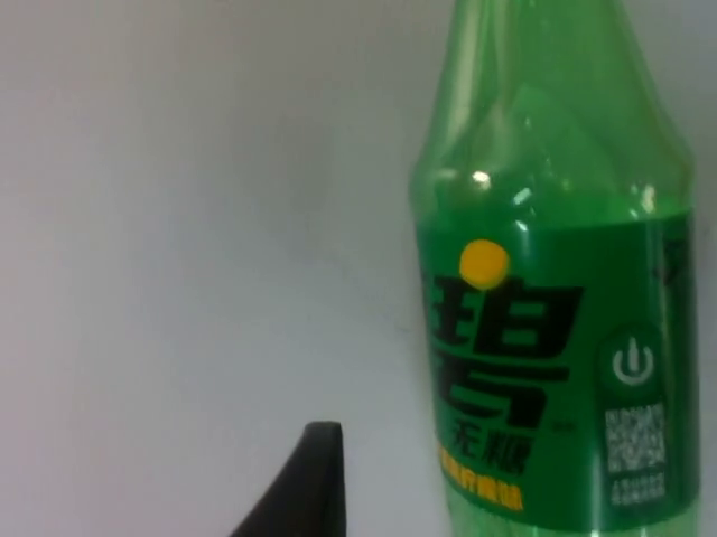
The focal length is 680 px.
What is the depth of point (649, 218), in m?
0.13
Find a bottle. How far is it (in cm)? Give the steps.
Pixel: (551, 204)
Edge pixels: (421, 272), (691, 265)
Size in pixels = sqrt((691 - 421)^2 + (272 - 265)^2) = 270 px
Actual size ≈ 5.5 cm
Depth = focal length * actual size / size in pixels = 680 * 5.5 / 270 = 13.9 cm
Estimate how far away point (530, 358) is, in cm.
13.8
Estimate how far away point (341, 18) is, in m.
0.18
